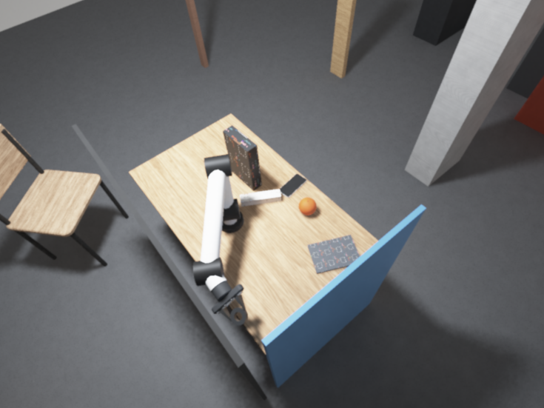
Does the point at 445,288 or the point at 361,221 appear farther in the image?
the point at 361,221

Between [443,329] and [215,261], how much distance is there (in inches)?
56.38

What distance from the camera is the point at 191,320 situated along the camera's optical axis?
2006 mm

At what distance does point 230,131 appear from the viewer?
1547 millimetres

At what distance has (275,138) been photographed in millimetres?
2828

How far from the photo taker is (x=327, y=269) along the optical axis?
1443 mm

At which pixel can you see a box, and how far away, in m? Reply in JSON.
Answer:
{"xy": [243, 157], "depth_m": 1.546}

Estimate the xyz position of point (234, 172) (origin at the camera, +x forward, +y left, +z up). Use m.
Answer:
(1.770, 0.200, 0.163)

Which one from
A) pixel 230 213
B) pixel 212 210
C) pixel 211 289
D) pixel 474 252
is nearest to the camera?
pixel 211 289

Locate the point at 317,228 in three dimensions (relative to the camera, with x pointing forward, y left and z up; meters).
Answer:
(1.570, -0.206, -0.113)

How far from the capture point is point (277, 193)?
5.390 ft

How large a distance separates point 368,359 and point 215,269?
1124 millimetres

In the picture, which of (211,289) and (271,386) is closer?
(211,289)

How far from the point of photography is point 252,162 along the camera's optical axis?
1.548 metres

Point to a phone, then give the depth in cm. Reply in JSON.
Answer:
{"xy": [292, 185], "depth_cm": 170.7}

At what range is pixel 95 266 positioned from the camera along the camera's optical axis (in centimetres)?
223.8

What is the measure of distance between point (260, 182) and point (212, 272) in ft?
1.994

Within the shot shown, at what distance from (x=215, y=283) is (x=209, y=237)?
0.590 feet

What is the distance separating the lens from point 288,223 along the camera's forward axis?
159.3 cm
